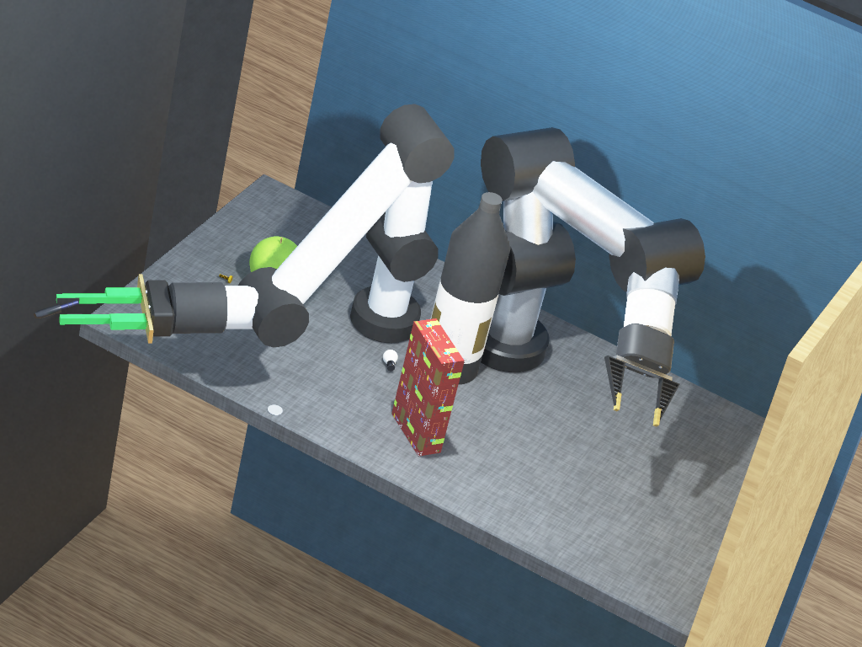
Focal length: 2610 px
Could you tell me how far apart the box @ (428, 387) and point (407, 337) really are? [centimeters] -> 27
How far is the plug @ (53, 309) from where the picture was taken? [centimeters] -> 365
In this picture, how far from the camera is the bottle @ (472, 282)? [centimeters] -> 377
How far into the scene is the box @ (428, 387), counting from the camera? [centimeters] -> 368
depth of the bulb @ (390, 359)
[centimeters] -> 387
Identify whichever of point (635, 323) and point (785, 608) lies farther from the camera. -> point (785, 608)
